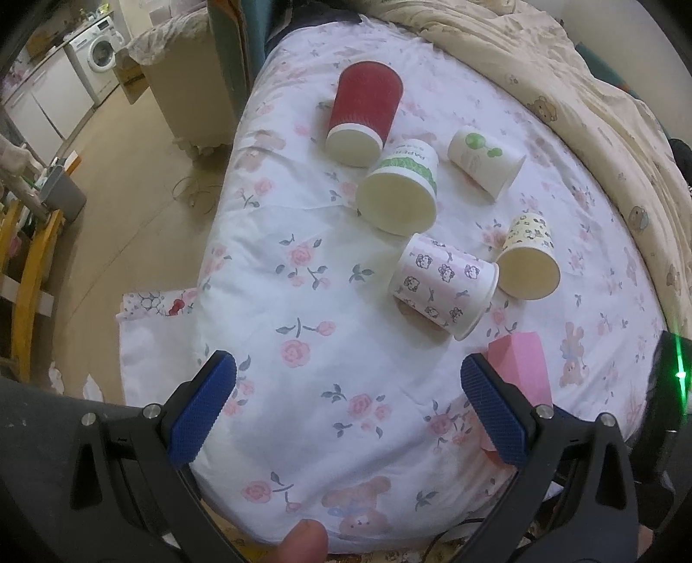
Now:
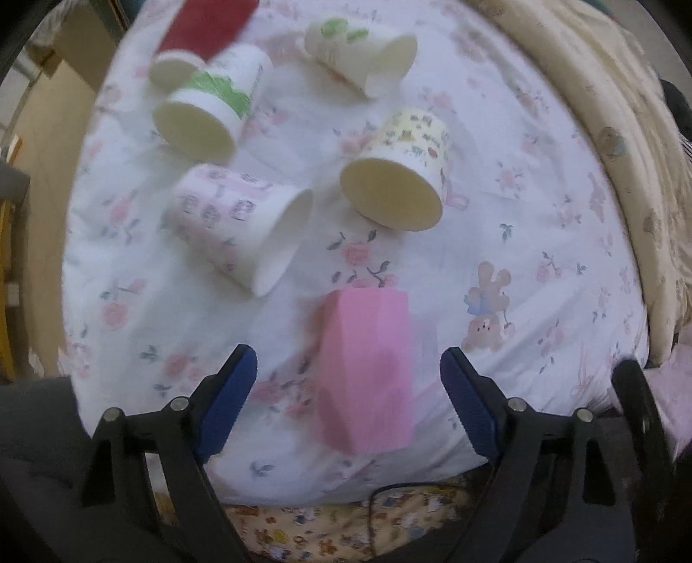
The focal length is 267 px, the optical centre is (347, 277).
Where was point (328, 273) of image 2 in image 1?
[484, 329]
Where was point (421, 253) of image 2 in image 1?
[534, 316]
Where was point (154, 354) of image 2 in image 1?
[339, 393]
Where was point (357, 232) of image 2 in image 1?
[499, 301]
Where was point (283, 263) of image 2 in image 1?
hidden
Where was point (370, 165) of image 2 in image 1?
[524, 252]
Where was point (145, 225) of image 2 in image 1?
[334, 273]
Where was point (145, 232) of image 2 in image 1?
[334, 279]
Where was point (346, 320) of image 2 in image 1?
[518, 353]
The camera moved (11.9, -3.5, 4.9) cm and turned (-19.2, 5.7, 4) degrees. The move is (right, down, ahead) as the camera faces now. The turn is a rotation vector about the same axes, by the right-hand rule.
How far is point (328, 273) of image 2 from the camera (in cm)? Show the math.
Match in image 1: (484, 329)
Lens distortion: too large to triangulate
Estimated depth ≈ 18.8 cm
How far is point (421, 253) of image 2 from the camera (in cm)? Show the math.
Match in image 1: (534, 316)
Lens distortion: too large to triangulate
Estimated depth ≈ 20.1 cm
